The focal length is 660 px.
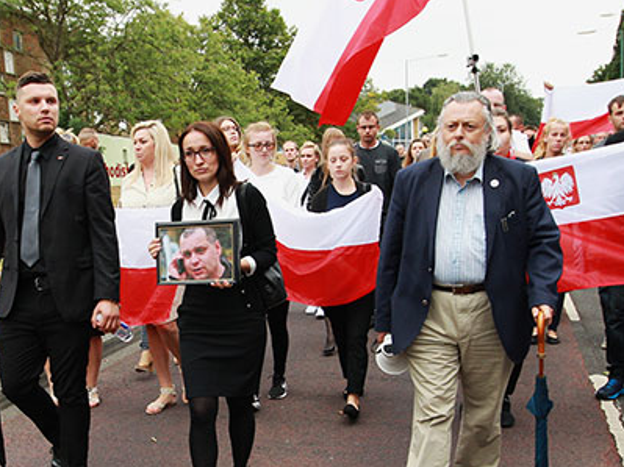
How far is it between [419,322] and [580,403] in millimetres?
2429

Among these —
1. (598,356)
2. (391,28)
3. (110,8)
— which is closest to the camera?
(391,28)

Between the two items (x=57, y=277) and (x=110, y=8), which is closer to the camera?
(x=57, y=277)

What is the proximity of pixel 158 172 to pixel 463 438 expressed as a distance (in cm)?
322

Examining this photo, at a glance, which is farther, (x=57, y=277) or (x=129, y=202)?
(x=129, y=202)

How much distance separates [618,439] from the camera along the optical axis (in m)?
4.32

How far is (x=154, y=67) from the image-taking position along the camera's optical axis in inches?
1254

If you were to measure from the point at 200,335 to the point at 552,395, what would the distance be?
3.10 m

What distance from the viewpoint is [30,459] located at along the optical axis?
4.30 metres

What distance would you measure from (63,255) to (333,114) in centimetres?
228

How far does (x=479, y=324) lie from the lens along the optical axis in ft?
10.7

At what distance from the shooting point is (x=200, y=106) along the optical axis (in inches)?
1399

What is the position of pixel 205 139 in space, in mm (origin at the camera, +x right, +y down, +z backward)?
(-573, -505, -3563)

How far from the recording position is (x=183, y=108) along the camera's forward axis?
3312 centimetres

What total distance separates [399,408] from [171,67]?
3000 cm

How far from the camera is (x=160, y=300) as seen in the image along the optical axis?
17.8 ft

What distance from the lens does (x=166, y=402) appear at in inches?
204

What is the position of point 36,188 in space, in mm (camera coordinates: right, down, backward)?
(-1470, -242, -3517)

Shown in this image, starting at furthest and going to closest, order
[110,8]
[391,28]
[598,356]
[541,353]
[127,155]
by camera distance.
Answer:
1. [110,8]
2. [127,155]
3. [598,356]
4. [391,28]
5. [541,353]

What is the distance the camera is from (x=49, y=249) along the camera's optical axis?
345 centimetres

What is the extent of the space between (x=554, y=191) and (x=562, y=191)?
6 centimetres

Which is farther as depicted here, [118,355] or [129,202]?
[118,355]

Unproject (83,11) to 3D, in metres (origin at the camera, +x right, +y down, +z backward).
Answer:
(-10.95, -10.64, -31.62)
